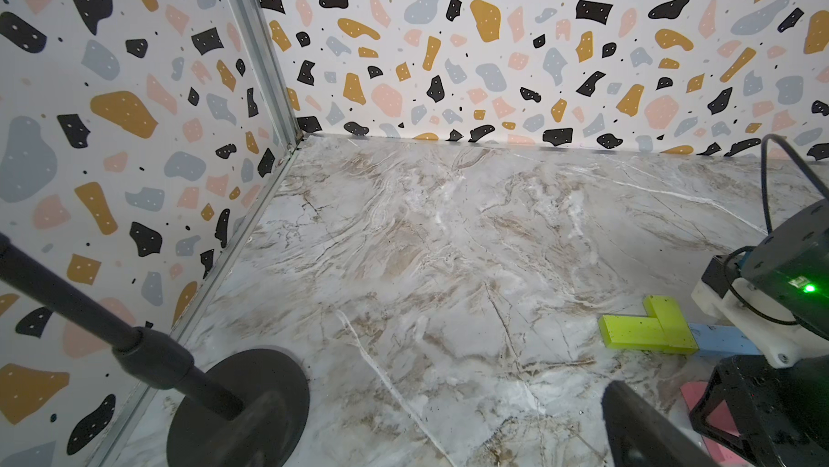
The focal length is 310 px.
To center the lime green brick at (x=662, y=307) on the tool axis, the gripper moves 0.254 m right and 0.136 m down.
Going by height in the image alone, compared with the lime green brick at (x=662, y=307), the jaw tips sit lower.
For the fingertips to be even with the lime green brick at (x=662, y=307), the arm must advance 0.205 m.
